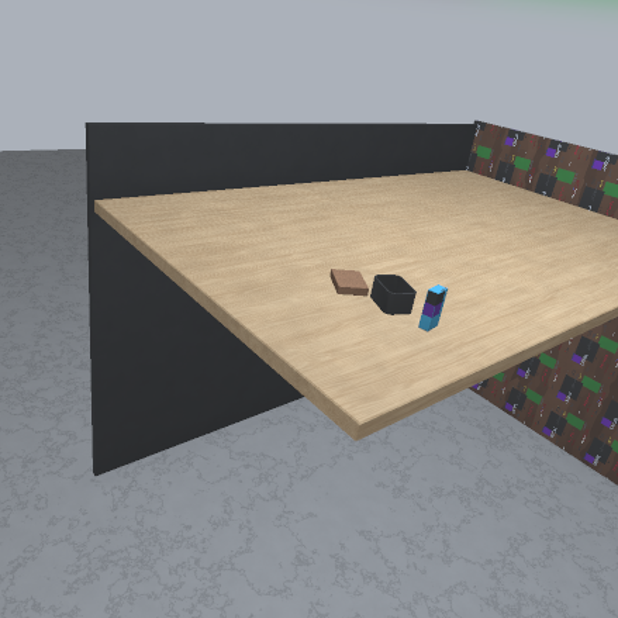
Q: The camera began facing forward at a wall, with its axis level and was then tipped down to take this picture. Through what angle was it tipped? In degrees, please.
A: about 27 degrees
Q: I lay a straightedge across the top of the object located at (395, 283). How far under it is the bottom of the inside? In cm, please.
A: about 3.7 cm
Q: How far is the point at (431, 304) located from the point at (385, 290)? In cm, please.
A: about 8.7 cm
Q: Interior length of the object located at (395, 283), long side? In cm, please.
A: about 7.0 cm
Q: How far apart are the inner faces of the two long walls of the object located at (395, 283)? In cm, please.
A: about 4.9 cm
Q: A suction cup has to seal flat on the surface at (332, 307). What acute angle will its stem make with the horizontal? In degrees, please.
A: about 90 degrees
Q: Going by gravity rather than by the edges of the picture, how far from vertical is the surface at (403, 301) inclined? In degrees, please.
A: about 1 degree
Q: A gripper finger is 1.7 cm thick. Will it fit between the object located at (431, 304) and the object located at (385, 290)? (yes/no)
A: yes
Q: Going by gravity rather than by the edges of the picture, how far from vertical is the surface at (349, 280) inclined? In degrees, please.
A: about 88 degrees
